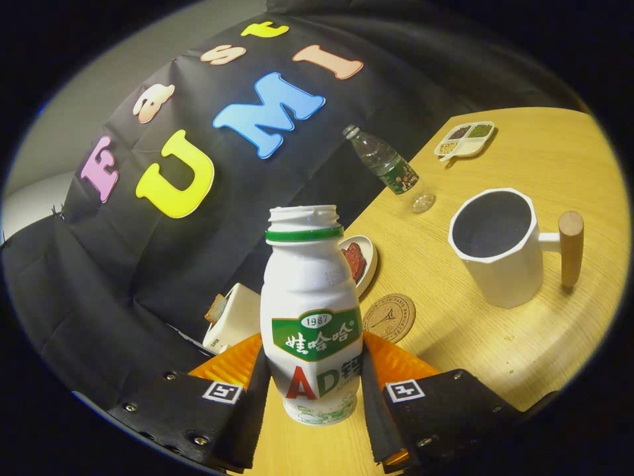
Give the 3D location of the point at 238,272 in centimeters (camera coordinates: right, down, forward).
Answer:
(-27.7, 13.6, 70.4)

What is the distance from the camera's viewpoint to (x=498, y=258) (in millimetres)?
102

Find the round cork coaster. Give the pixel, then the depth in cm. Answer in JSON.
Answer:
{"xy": [389, 317], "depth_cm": 27.4}

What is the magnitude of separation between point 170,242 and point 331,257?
75.1 centimetres

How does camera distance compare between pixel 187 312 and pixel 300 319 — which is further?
pixel 187 312

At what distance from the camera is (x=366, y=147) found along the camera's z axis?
0.350 metres

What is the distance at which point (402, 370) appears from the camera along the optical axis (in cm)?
7.9

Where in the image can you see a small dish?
(364, 261)

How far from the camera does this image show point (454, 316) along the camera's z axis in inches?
7.54

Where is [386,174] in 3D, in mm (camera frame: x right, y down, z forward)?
(130, -137, 367)

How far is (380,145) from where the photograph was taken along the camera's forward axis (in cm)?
34.7

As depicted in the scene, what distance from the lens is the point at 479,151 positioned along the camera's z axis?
0.331 metres

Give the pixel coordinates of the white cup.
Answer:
(497, 244)

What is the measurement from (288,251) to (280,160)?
629 millimetres

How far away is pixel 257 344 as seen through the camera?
0.361 feet

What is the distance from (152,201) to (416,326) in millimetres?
849

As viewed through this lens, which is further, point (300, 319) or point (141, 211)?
point (141, 211)

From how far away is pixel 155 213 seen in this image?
1.952ft

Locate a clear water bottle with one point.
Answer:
(388, 166)

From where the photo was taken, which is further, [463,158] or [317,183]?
[317,183]

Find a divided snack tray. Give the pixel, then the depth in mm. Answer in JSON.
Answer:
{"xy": [464, 139], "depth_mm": 396}

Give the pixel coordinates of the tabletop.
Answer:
[484, 350]

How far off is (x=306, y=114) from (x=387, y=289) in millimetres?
663
